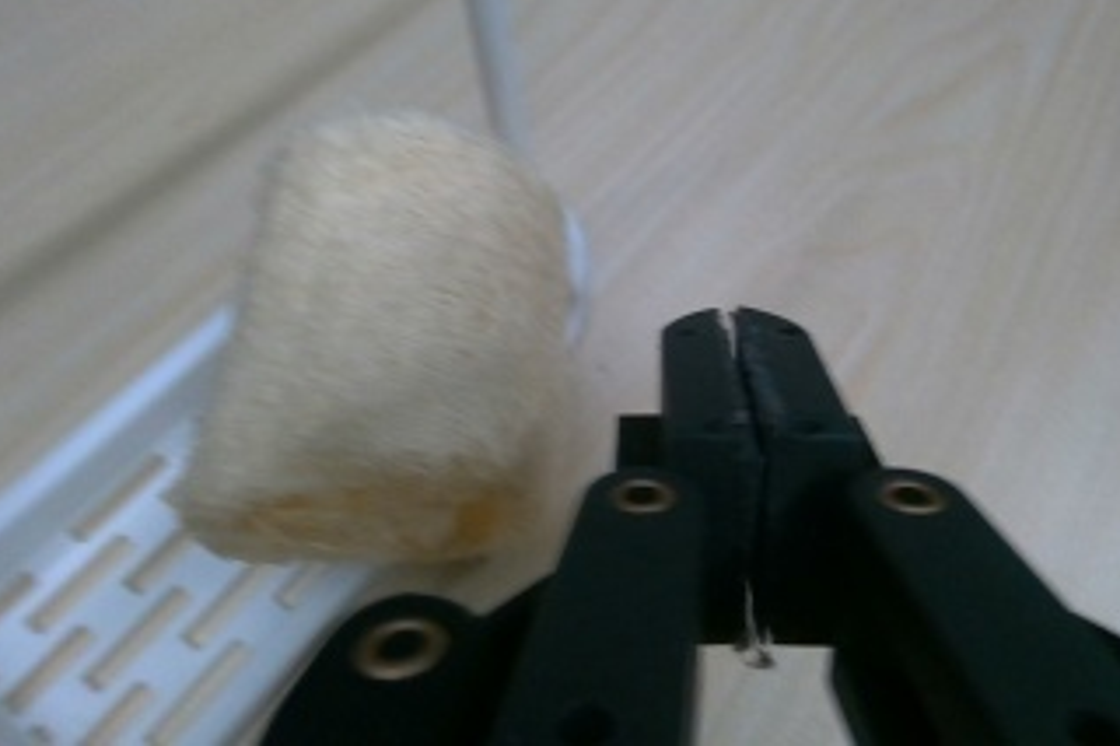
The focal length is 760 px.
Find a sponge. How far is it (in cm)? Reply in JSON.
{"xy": [379, 422], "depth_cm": 13.1}
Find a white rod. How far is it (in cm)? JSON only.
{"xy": [488, 19], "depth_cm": 14.3}
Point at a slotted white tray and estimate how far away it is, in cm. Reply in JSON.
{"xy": [106, 635], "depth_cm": 15.2}
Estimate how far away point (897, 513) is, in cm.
6.9
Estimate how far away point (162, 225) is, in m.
0.202
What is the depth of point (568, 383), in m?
0.187
